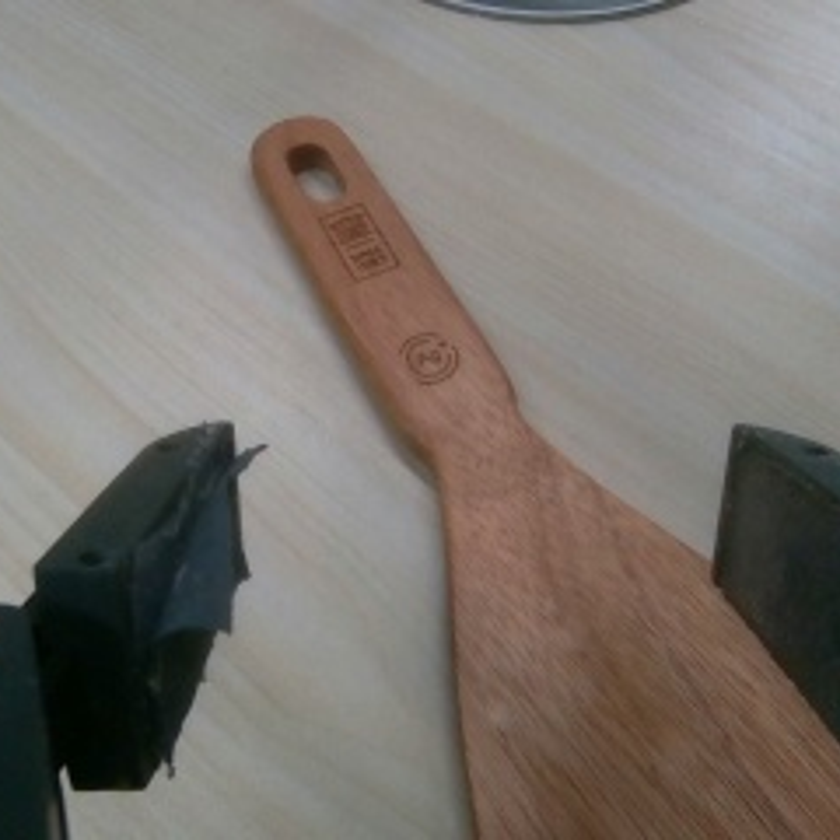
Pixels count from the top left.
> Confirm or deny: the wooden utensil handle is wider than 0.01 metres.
Yep.
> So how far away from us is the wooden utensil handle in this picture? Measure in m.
Approximately 0.153 metres.
